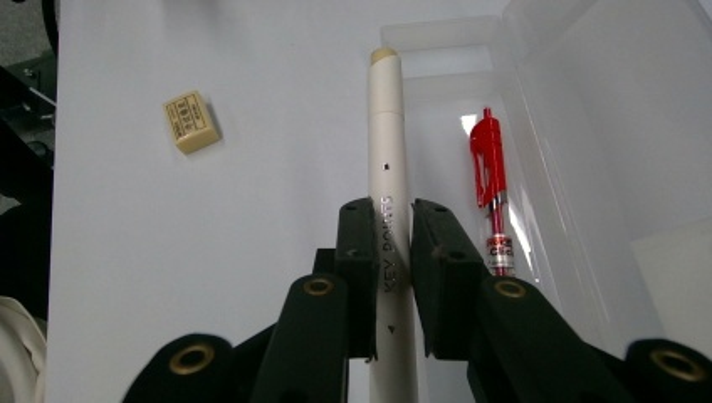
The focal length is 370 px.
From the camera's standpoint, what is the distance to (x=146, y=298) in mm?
182

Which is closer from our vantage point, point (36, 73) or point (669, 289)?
point (669, 289)

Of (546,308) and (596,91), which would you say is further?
(596,91)

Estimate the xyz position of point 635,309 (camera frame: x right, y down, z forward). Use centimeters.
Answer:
(12.6, 4.9, 16.3)

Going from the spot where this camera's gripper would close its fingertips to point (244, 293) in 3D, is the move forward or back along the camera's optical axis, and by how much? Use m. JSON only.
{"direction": "forward", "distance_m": 0.067}

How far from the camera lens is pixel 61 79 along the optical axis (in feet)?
0.820

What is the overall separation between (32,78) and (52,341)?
1488 mm

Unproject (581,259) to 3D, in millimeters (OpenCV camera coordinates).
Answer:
(108, 28, 173)

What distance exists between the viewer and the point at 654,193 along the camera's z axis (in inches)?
5.48

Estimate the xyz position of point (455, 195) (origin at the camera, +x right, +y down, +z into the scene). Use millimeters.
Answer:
(53, -3, 192)

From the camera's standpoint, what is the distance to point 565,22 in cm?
17.4

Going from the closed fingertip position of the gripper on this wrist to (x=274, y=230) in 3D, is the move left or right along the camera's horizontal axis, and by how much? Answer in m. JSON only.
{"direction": "left", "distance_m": 0.051}

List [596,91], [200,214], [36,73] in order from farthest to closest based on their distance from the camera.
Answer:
[36,73] → [200,214] → [596,91]

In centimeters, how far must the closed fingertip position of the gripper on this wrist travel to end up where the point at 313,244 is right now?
8.2

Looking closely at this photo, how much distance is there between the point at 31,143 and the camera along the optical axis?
101.5 cm

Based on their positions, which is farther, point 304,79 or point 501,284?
point 304,79

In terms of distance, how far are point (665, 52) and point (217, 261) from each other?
208 mm

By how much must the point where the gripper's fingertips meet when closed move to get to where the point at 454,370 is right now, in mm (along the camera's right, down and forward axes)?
(34, 67, 46)

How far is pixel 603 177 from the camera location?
0.190m

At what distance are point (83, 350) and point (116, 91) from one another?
0.162 m

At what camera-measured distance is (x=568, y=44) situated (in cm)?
17.6

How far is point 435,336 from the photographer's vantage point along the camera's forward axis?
71mm

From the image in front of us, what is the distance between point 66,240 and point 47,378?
0.069m

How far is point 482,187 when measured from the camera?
0.184m

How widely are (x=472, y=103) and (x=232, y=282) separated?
16.7cm

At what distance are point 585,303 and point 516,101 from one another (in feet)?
0.379

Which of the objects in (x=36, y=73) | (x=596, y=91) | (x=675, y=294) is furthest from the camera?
(x=36, y=73)
